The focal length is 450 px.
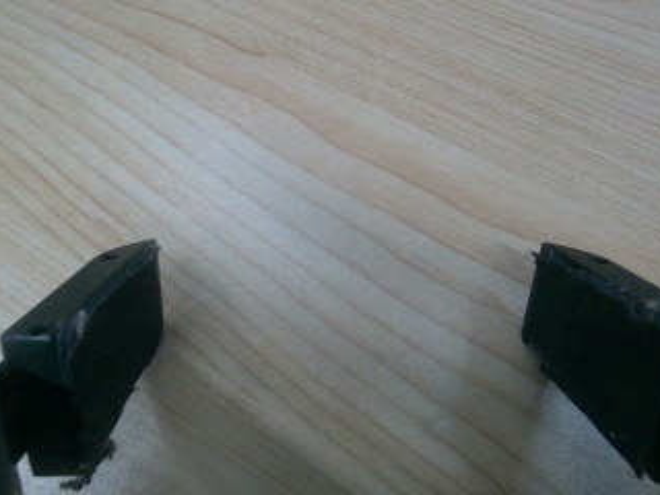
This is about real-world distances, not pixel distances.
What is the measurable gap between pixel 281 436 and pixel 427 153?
0.09 metres

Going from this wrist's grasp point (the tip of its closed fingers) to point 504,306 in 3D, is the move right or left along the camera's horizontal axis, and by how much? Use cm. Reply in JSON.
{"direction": "right", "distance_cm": 4.5}

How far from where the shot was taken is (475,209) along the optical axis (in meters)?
0.13

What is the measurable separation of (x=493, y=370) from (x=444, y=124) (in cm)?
7.8

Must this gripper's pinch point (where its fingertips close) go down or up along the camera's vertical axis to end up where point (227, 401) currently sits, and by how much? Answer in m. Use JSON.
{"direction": "down", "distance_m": 0.031}

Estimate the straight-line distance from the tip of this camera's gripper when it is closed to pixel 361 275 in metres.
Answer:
0.01

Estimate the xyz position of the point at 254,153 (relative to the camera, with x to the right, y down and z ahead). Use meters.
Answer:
(-0.024, -0.029, 0.138)

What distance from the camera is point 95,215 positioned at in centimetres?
12.3

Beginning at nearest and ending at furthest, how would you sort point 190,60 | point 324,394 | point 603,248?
1. point 324,394
2. point 603,248
3. point 190,60

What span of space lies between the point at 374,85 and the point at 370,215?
0.05 m

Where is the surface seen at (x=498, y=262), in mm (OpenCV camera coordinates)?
(46, 4, 127)

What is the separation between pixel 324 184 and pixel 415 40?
0.07 metres

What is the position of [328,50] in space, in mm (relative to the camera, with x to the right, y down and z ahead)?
(-1, -71, 162)

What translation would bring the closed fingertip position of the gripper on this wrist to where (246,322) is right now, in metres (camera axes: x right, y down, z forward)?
(-0.023, 0.013, 0.003)

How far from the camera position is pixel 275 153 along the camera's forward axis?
0.14 metres

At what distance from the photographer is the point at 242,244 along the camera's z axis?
123mm

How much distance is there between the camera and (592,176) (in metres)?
0.14

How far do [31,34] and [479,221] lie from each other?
171 millimetres

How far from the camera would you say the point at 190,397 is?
10.6 cm

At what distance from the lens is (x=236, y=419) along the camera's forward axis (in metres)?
0.10

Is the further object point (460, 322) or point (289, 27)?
point (289, 27)

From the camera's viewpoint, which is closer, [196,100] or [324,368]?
[324,368]

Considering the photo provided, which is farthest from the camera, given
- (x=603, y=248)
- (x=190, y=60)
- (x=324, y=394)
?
(x=190, y=60)

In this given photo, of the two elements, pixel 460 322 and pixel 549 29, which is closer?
pixel 460 322

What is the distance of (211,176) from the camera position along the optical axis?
0.13 m

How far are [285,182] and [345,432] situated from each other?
7.1 centimetres

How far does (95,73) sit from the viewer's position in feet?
0.49
